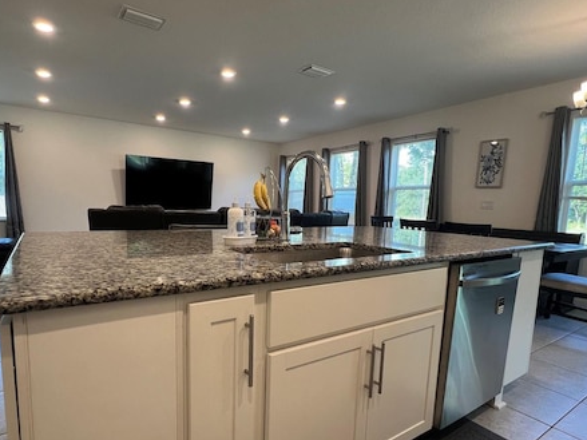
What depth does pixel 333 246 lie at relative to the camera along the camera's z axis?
1.73 meters

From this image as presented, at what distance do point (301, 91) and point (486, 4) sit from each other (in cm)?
228

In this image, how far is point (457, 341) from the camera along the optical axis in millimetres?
1501

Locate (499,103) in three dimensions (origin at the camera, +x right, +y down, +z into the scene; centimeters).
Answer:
(261, -146, 473)

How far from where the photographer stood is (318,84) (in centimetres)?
430

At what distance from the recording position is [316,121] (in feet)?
20.1

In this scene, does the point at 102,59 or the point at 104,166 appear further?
the point at 104,166

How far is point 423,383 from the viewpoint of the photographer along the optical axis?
4.61 feet

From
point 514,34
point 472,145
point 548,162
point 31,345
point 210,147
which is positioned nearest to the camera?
point 31,345

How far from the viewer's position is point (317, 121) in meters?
6.13

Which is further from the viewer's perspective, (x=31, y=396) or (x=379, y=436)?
(x=379, y=436)

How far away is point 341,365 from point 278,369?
10.2 inches

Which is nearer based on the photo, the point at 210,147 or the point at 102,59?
the point at 102,59

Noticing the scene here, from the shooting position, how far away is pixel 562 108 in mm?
4116

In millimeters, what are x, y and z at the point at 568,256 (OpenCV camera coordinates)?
(2264, 319, 2983)

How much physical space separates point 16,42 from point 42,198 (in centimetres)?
331

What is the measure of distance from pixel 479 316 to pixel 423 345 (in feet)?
1.27

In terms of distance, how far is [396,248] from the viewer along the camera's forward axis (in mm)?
1576

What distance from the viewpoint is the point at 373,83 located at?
426 centimetres

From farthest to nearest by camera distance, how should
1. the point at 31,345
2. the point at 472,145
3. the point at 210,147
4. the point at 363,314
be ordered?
the point at 210,147
the point at 472,145
the point at 363,314
the point at 31,345

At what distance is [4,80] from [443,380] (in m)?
5.56

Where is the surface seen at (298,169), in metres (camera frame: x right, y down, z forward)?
(0.08, -1.13, 8.02)

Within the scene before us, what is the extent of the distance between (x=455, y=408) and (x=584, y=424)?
2.63 ft
